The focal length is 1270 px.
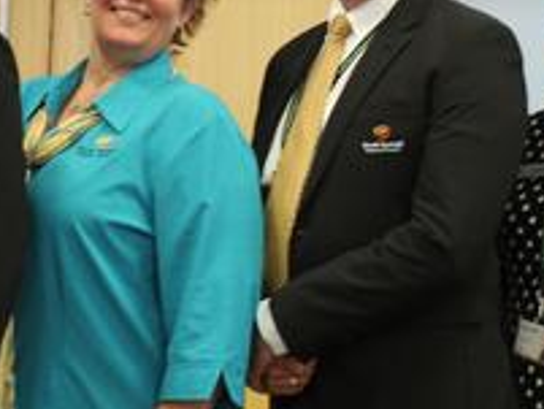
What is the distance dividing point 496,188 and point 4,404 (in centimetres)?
79

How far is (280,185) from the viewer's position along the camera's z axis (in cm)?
208

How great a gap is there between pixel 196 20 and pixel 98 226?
0.44 m

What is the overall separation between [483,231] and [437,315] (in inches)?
5.9

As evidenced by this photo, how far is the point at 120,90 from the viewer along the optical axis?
1.92m

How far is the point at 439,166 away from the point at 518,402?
0.43 meters

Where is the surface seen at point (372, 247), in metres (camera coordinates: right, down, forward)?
(0.15, 0.06, 1.88)

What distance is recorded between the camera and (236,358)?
1.88 metres

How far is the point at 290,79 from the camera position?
7.37ft

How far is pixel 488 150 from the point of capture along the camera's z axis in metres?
1.93

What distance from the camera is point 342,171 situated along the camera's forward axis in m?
1.98

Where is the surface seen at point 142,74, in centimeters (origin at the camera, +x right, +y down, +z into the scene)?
(-20, -20, 195)

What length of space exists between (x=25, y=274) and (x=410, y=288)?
1.85 feet

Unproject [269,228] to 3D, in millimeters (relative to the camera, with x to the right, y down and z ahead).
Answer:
(-5, 39, 2092)

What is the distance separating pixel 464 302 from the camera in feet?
6.46

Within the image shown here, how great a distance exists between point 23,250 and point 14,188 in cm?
9

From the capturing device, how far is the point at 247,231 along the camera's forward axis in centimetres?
189

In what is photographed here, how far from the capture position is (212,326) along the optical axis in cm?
184
